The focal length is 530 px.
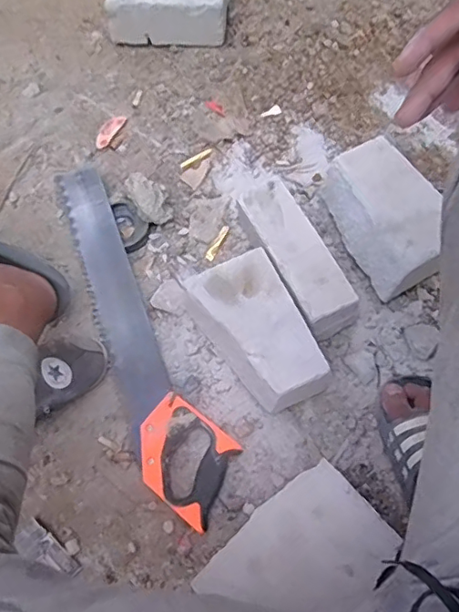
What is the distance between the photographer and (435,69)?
0.335 meters

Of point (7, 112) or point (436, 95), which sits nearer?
point (436, 95)

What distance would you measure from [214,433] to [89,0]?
2.938 feet

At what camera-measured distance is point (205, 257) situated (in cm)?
81.3

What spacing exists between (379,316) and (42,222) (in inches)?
21.28

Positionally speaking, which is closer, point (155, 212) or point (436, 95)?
point (436, 95)

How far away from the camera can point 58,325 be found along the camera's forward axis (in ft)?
2.528

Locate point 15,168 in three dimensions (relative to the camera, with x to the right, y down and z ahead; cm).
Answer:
(-35.6, -22.8, 90.9)

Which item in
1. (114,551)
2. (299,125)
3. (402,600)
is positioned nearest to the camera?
(402,600)

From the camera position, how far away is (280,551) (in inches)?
21.97

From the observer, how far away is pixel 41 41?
3.421 ft

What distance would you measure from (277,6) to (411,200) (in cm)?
53.9

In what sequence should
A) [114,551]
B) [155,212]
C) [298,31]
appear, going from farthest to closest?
[298,31] > [155,212] > [114,551]

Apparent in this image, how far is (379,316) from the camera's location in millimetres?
750

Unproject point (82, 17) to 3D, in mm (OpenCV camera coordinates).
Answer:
(-281, -548, 1063)

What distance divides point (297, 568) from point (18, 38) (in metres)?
1.039

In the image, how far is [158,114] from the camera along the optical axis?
0.935 metres

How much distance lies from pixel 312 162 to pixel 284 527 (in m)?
0.560

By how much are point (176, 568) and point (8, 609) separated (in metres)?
0.381

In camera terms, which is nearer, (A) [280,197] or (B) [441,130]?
(A) [280,197]

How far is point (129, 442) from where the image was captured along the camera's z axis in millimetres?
697

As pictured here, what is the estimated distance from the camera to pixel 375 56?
0.973 m

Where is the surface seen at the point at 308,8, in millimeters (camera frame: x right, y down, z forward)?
(148, -553, 1039)
